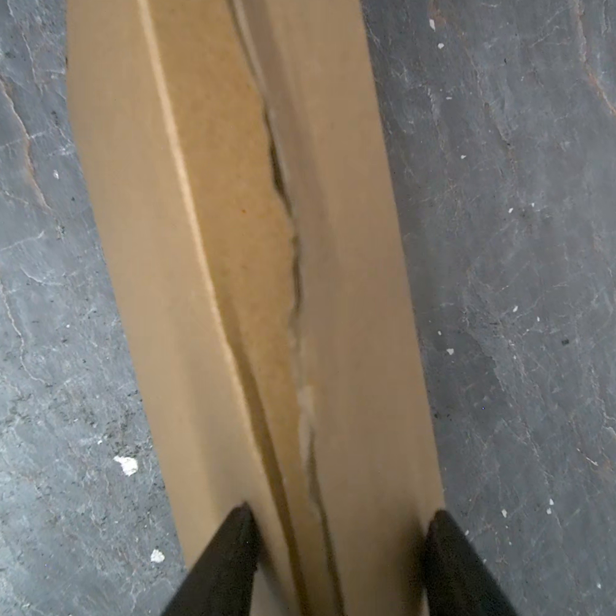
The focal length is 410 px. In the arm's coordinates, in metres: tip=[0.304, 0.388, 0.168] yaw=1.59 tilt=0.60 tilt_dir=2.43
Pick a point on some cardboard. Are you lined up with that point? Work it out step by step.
Cardboard: at (251, 234)
Spot straight below the gripper: (335, 530)
Gap right in the image ≈ -0.022 m
Gap up in the image ≈ 0.060 m
Image right, in the arm's axes = (cos(yaw), sin(yaw)) = (cos(1.59), sin(1.59)) = (-0.019, 1.000)
Image up, in the arm's axes = (-sin(yaw), cos(yaw)) = (-1.000, -0.019)
Move = gap right · image right + gap up · image up = -0.022 · (-0.019, 1.000) + 0.060 · (-1.000, -0.019) = (-0.060, -0.023) m
Target = tip + move = (0.304, 0.388) + (-0.060, -0.023) = (0.244, 0.365) m
Distance to move = √((-0.060)² + (-0.023)²) = 0.064 m
Lined up (within 0.02 m)? 0.064 ≥ 0.02, so no
